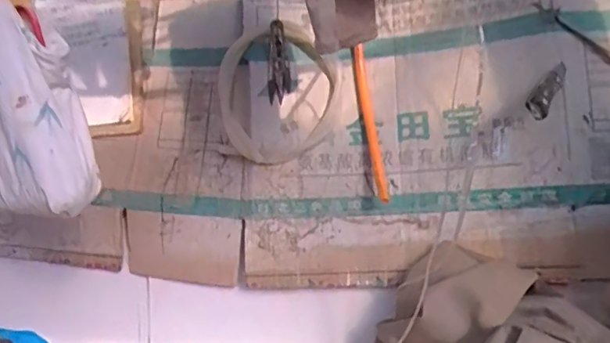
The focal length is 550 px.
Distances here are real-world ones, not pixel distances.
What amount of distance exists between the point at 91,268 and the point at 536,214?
25.88 inches

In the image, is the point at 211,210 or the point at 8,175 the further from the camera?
the point at 211,210

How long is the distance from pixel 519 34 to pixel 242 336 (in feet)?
1.864

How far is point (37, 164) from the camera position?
1.892 ft

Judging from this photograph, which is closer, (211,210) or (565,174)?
(565,174)

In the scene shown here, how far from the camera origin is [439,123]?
761 millimetres

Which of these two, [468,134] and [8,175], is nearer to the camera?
[8,175]

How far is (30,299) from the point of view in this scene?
967 millimetres

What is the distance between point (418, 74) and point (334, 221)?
240 millimetres

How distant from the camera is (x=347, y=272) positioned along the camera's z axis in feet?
2.491

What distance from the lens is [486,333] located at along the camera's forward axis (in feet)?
1.944

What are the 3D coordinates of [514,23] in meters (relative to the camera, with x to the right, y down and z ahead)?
(0.283, -0.198, 0.741)

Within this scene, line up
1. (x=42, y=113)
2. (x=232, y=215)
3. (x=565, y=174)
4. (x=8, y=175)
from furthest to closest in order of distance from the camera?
(x=232, y=215), (x=565, y=174), (x=8, y=175), (x=42, y=113)

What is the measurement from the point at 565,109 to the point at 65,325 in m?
0.878

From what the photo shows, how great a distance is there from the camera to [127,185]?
85.8 cm

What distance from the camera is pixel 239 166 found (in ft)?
2.617

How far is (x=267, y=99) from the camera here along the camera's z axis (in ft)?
2.588

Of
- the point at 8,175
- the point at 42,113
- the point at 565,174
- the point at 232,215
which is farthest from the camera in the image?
the point at 232,215

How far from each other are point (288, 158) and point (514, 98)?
0.316 metres

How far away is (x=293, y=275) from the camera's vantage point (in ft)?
2.516

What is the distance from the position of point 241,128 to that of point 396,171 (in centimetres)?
22.8

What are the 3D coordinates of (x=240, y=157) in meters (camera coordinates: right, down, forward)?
(-0.093, -0.020, 0.796)

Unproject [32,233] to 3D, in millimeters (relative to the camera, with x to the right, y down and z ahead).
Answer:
(-441, 101, 892)
